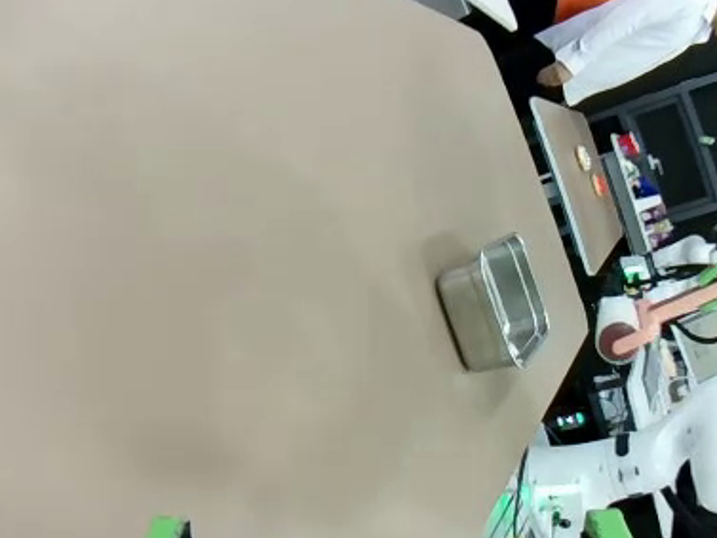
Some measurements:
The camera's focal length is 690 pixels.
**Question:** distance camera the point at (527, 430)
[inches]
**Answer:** 31.3

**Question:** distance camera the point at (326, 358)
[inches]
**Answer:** 18.9

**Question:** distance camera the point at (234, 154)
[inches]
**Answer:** 18.2

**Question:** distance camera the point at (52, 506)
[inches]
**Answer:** 10.5

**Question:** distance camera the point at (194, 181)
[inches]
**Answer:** 16.5

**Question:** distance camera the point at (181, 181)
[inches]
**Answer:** 16.1

